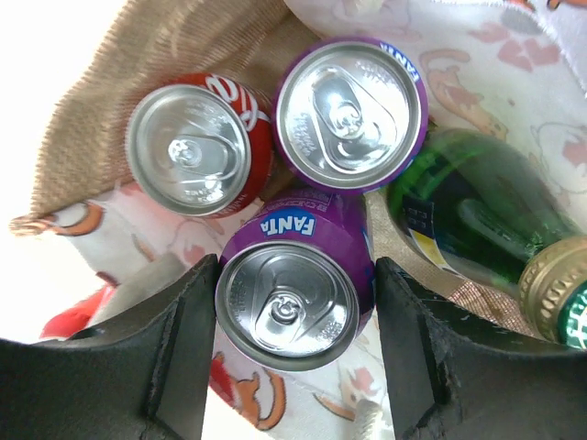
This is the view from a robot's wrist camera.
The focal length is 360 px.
> From this photo, how wide is the red can at x=200, y=141? Reply in plain English.
Close to 59 mm.
> From this photo, how wide is the purple Fanta can at x=296, y=292? Reply in plain English.
Close to 58 mm.
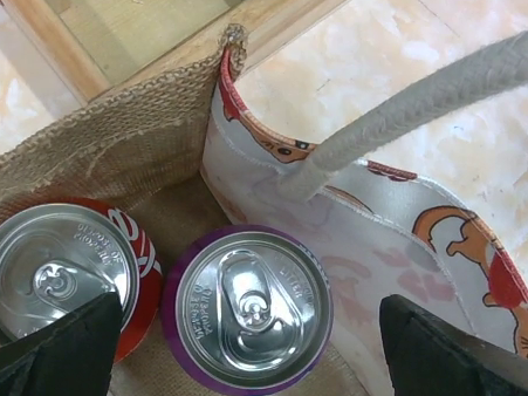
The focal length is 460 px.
> From this photo, how wide is the purple can at x=246, y=302? Reply in plain English.
Close to 61 mm.
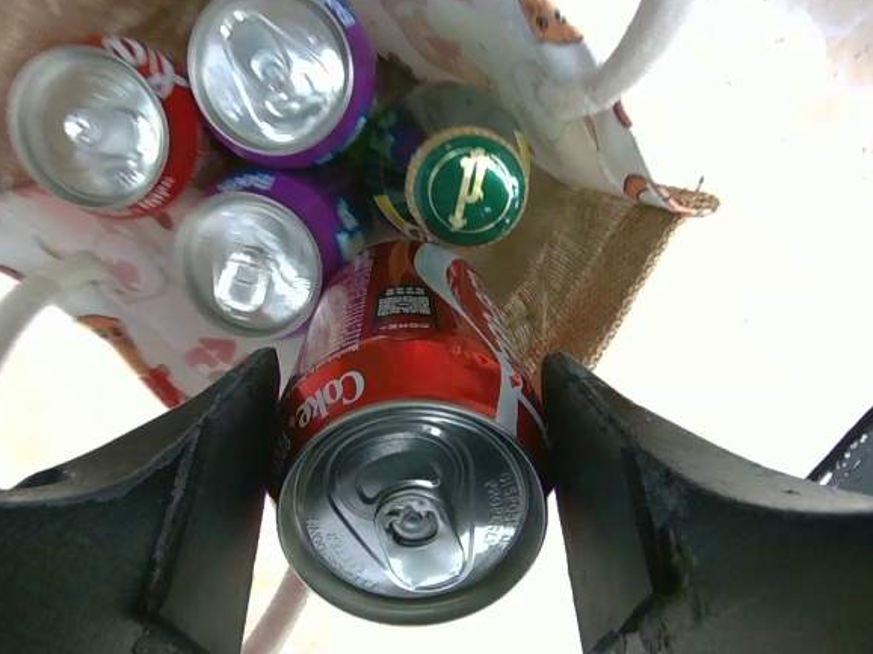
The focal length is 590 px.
> From this photo, how wide is the red Coca-Cola can at x=411, y=450? Reply in plain English.
Close to 55 mm.
